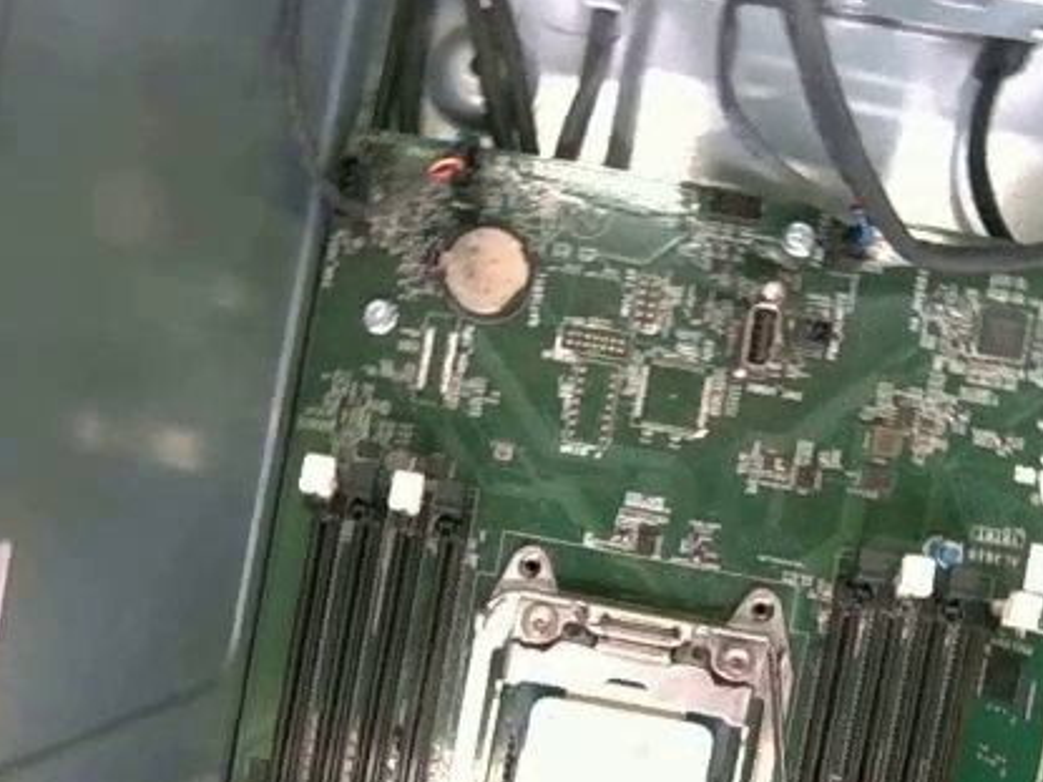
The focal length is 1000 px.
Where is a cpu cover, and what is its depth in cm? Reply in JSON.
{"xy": [632, 644], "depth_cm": 23.2}
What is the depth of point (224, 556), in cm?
22.0
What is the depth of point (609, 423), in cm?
23.7
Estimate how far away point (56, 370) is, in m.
0.141
